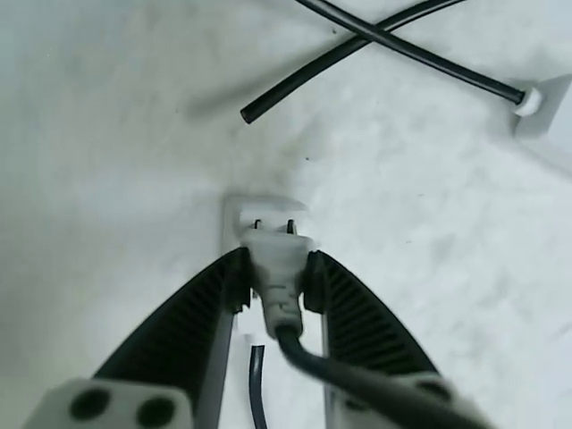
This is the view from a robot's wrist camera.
Please tell me whether the small white block at (264, 210) or the white plug at (273, 259) is farther from the camera. The small white block.
Estimate the true distance between the point at (218, 113) and the small white block at (264, 210). In mm, please. Roughly is fine. Write numbers in words. Thirty-nine millimetres.
How much distance separates the camera from the point at (218, 113) in mm? Roughly is fine. Write numbers in words. One hundred forty-nine millimetres.
What's the range from the camera to the point at (503, 92) in mm? Roughly is fine. Write numbers in words. One hundred fifty-five millimetres.
Distance of the point at (218, 132) from the lens in mm? Roughly is fine. Write numbers in words. One hundred fifty-one millimetres.
Tell me how far into the scene the point at (108, 99) sits, measured from the camera. In mm, please. Roughly is fine. Write numbers in words. One hundred forty-four millimetres.
Guess how far the point at (156, 281) is from the lens. In mm, please. Roughly is fine. Write numbers in words. One hundred sixty millimetres.
What's the depth of the point at (281, 220) in this frame in mm? Roughly is fine. Write numbers in words. One hundred fifty-six millimetres.
